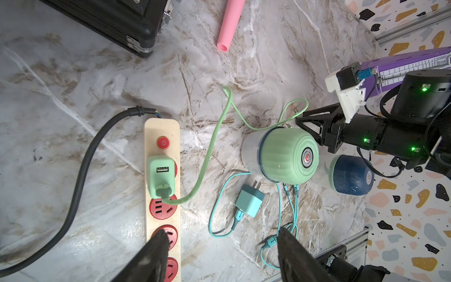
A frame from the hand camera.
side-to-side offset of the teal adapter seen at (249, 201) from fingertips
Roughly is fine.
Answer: 0.05 meters right, approximately.
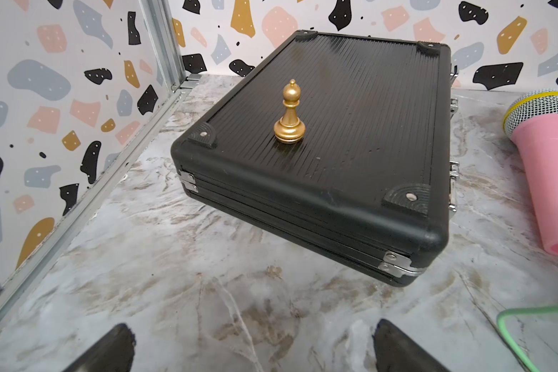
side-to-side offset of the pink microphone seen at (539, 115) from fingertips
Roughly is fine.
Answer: 0.27 meters right, approximately.
